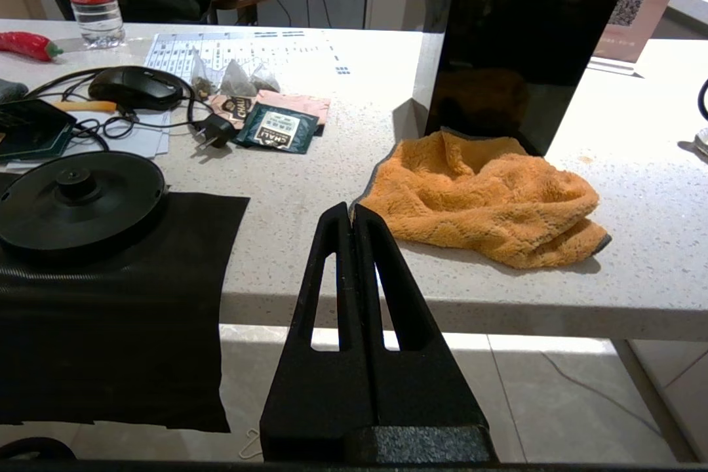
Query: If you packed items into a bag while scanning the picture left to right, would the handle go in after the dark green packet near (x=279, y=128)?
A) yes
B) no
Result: A
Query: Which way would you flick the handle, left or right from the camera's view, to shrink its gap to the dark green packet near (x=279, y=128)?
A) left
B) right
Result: A
